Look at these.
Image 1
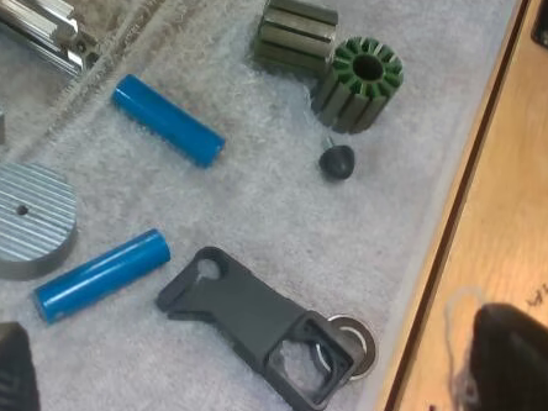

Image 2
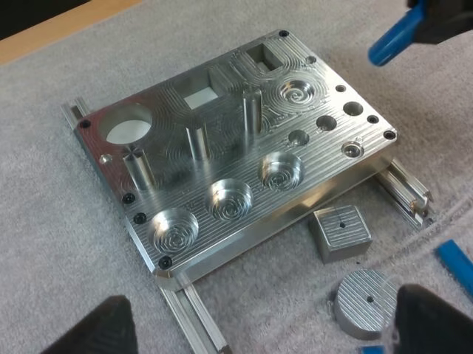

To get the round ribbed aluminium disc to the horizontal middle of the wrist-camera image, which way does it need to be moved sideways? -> left
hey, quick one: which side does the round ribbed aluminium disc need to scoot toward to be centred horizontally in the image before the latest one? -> right
